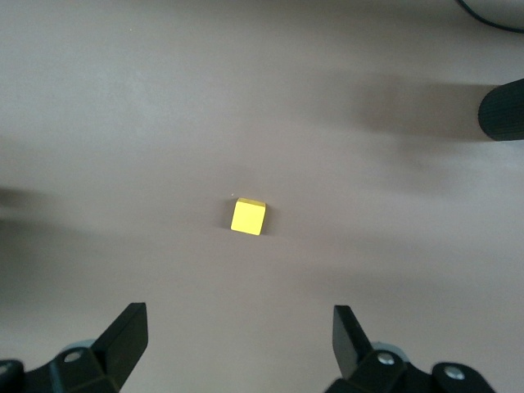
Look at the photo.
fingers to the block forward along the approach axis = 36 cm.
